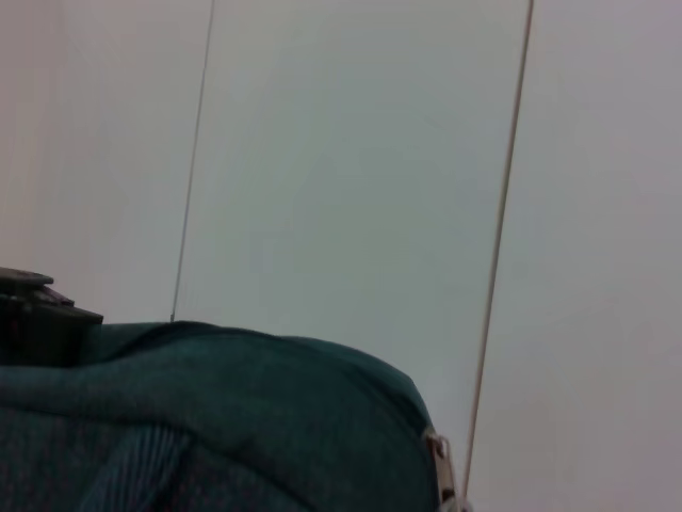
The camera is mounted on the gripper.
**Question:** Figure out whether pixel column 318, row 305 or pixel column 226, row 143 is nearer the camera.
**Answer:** pixel column 318, row 305

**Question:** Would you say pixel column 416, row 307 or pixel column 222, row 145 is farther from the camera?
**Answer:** pixel column 222, row 145

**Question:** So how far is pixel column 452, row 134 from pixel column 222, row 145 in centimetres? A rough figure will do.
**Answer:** approx. 28 cm

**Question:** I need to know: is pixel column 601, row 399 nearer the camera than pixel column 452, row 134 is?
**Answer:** yes

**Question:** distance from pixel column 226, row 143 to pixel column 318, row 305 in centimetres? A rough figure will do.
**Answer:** approx. 21 cm

